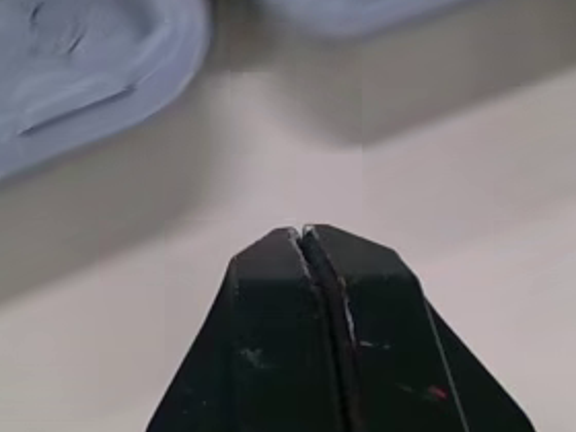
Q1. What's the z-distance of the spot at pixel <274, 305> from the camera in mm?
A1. about 73 mm

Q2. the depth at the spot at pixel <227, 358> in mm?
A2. about 68 mm

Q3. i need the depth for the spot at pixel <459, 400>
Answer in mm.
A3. about 66 mm

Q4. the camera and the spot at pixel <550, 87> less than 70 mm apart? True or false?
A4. false

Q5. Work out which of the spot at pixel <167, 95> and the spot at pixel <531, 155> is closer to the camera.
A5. the spot at pixel <167, 95>

